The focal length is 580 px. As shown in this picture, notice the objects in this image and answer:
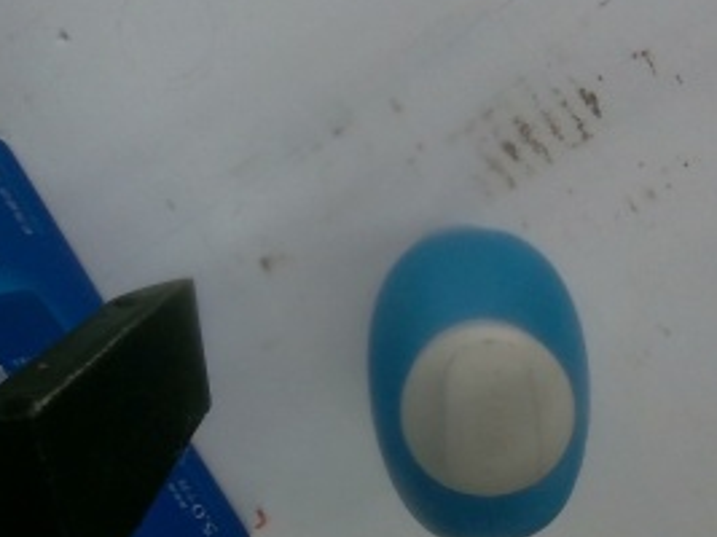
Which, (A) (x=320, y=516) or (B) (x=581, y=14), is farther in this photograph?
(A) (x=320, y=516)

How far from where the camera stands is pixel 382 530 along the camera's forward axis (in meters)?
0.303

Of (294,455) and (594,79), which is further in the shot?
(294,455)

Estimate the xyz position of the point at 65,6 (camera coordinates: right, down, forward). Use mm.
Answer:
(-147, -132, 311)

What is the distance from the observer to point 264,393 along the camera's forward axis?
1.007 ft

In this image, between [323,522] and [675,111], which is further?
[323,522]

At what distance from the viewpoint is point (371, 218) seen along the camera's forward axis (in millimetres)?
295

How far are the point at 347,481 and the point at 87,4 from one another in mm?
278

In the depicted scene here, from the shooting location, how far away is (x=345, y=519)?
305mm

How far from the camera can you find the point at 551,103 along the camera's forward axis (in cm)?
28.0

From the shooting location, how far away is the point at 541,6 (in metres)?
0.279

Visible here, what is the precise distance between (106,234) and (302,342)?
4.56 inches

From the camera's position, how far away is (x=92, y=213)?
31.5cm

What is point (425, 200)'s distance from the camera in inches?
11.46

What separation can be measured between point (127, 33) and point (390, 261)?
17.6cm

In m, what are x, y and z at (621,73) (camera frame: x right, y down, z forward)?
(0.128, -0.095, 0.275)

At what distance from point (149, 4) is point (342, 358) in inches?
8.00
